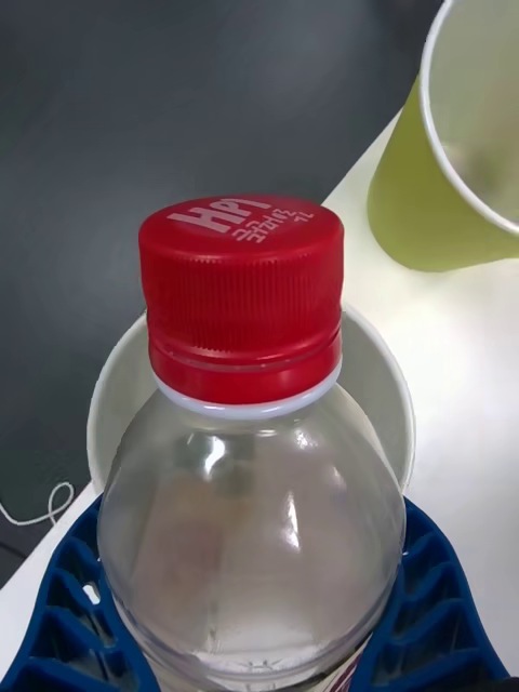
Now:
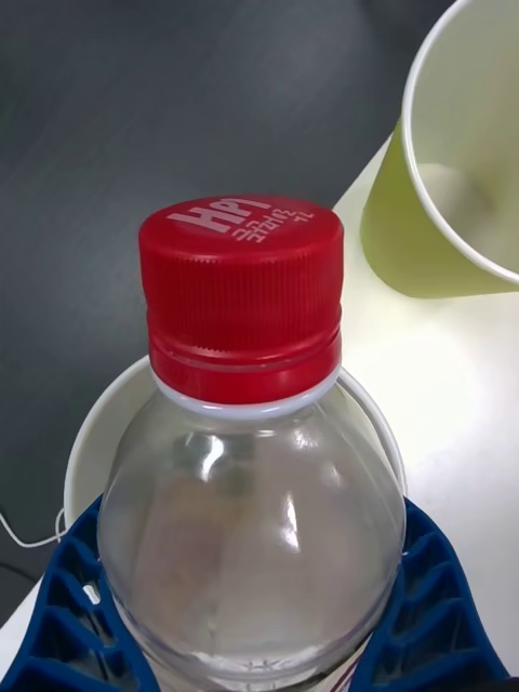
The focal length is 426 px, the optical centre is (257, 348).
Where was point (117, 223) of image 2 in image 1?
[117, 203]
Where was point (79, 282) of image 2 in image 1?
[77, 262]
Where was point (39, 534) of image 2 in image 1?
[32, 513]
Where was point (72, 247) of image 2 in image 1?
[71, 226]
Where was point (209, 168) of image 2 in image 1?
[211, 151]
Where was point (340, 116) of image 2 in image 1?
[343, 103]
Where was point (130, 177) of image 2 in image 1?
[131, 158]
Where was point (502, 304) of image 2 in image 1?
[501, 282]
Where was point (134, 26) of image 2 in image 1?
[139, 4]
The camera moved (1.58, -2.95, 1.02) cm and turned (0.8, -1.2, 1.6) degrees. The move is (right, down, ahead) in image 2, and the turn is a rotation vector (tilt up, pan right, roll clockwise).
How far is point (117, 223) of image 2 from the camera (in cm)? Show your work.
Same point in image 1: (117, 203)
Lens distortion: small
Without the rotation = (117, 203) rotated by (-0.8, 1.2, -1.6) degrees = (124, 214)
Shift in y = 214 - 223 = -9 px, too small to triangulate
Depth ≈ 130.5 cm
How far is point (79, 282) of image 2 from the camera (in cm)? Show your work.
Same point in image 1: (77, 262)
Lens distortion: small
Without the rotation = (77, 262) rotated by (-0.8, 1.2, -1.6) degrees = (86, 274)
Shift in y = 274 - 282 = -8 px, too small to triangulate
Depth ≈ 131.6 cm
